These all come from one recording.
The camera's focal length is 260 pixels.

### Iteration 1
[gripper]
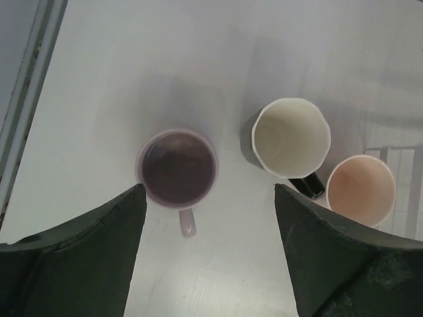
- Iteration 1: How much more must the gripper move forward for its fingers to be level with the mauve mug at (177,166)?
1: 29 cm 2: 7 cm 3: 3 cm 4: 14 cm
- 4

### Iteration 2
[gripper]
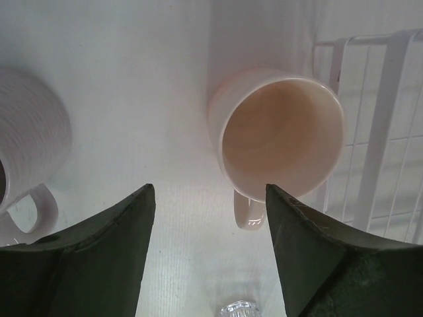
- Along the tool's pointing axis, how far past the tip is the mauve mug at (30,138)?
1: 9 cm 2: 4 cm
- 2

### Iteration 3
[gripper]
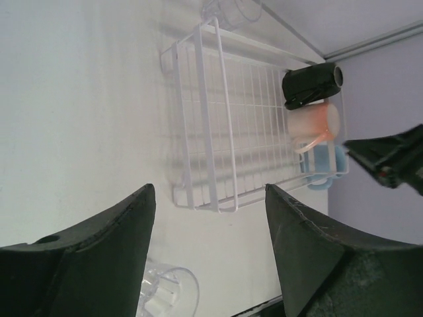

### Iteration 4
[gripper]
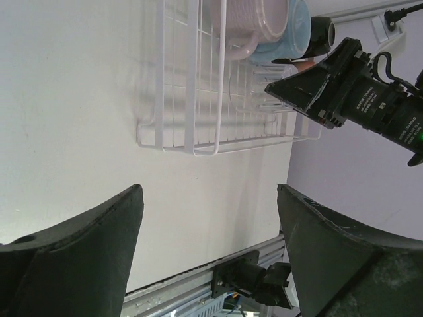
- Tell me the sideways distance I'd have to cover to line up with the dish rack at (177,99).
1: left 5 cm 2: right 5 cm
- 1
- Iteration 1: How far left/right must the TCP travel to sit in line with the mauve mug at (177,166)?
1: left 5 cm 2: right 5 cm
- 1
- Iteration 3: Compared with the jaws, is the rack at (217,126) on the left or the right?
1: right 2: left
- 1
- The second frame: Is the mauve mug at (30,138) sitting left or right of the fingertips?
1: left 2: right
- 1
